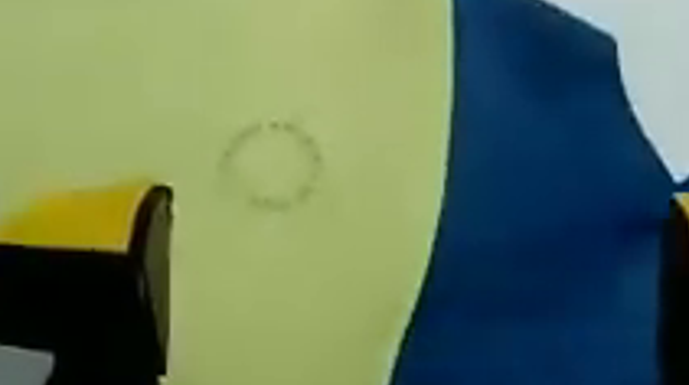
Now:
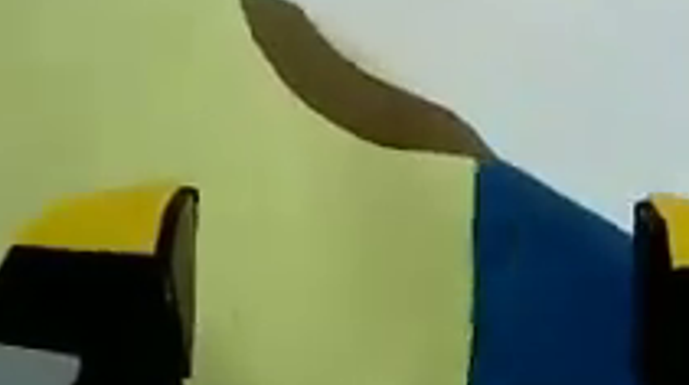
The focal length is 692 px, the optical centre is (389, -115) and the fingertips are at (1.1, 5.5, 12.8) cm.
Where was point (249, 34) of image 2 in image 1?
out of view
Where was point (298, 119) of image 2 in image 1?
out of view
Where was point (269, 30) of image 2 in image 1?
out of view
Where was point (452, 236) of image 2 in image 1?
[444, 15]
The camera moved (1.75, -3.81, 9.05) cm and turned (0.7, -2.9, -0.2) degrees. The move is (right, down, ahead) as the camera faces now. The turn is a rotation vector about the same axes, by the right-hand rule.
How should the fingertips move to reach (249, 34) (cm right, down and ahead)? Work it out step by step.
Same point in image 1: out of view, so can't triangulate
Depth by eye ≈ 21.0 cm
Right of the camera ≈ -4.4 cm
Down from the camera ≈ 4.7 cm
From the fingertips = (right, down, depth) - fingertips = (-4.4, 4.7, 21.0) - (1.1, 5.5, 12.8) = (-5.5, -0.8, 8.2) cm
Between the fingers? no
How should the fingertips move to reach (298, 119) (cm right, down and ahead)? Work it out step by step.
Same point in image 1: out of view, so can't triangulate
Depth by eye ≈ 18.8 cm
Right of the camera ≈ -2.6 cm
Down from the camera ≈ 6.7 cm
From the fingertips = (right, down, depth) - fingertips = (-2.6, 6.7, 18.8) - (1.1, 5.5, 12.8) = (-3.7, 1.2, 6.0) cm
Between the fingers? no
